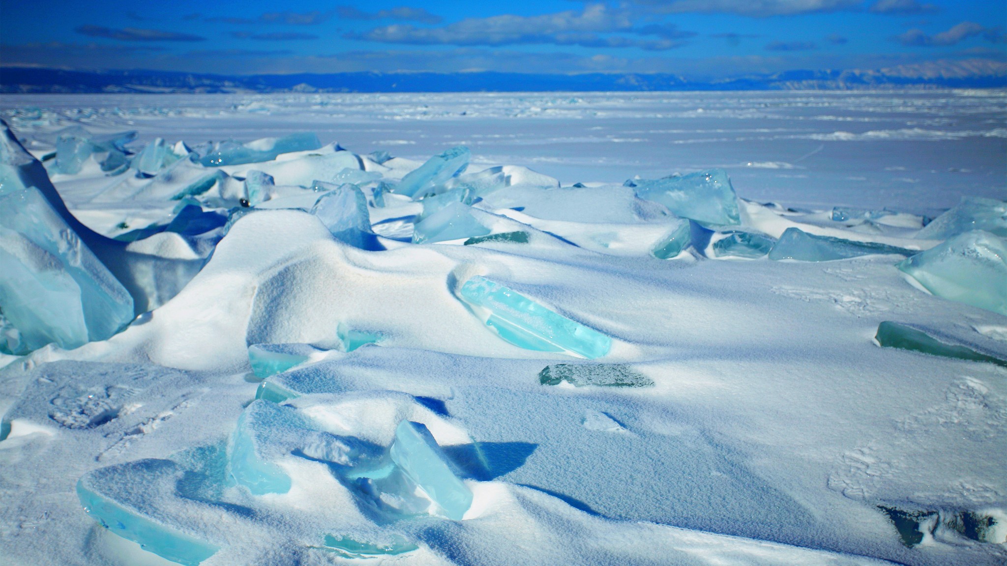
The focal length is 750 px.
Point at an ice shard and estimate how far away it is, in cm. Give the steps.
Location: (531, 321)
Endpoints: (458, 291), (605, 353)
Size in the image = sqrt((605 - 458)^2 + (353 - 291)^2) = 160 px
True size: about 68.0 cm
Depth = focal length * true size / size in the image = 750 * 68.0 / 160 = 318.8 cm
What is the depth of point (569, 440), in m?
2.430
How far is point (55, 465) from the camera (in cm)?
242.8
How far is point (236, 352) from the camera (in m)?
3.208
